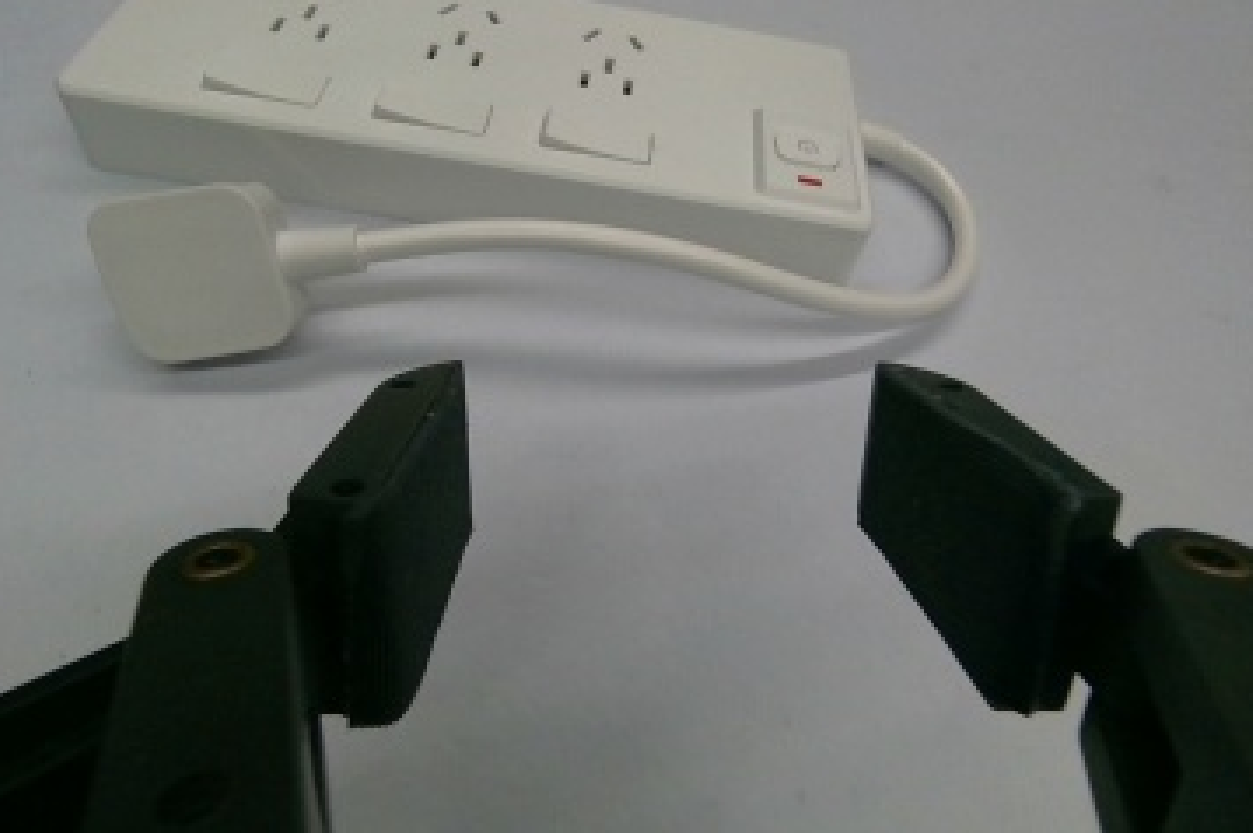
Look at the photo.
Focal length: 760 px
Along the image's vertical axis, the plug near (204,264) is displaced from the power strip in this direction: down.
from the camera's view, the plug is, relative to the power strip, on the left.
